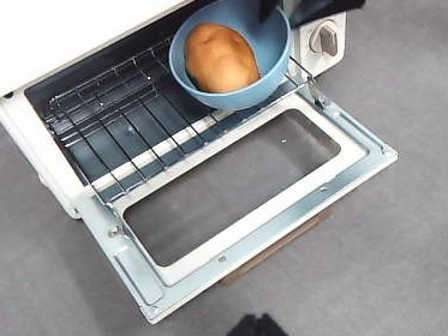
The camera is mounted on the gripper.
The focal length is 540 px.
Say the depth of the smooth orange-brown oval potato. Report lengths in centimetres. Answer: Estimated at 52.9 centimeters.
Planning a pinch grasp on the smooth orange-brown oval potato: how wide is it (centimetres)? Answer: I'd put it at 6.6 centimeters.
